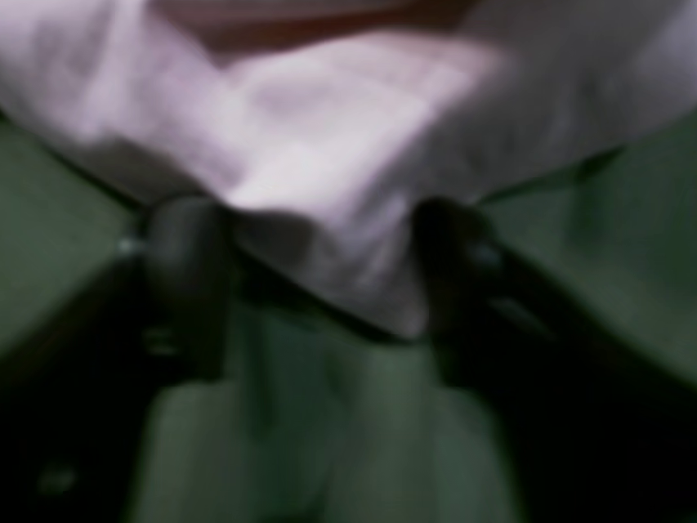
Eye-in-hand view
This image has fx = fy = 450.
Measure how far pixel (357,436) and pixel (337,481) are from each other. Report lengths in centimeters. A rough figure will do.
They're about 1cm apart.

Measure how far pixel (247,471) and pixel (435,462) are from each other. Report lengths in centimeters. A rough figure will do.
They're about 4cm apart.

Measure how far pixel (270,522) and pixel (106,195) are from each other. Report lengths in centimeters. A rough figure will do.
They're about 9cm apart.

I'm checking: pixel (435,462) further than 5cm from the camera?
yes

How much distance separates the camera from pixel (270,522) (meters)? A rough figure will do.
It's about 0.10m away.

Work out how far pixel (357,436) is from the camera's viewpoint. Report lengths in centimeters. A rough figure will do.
The depth is 10cm.

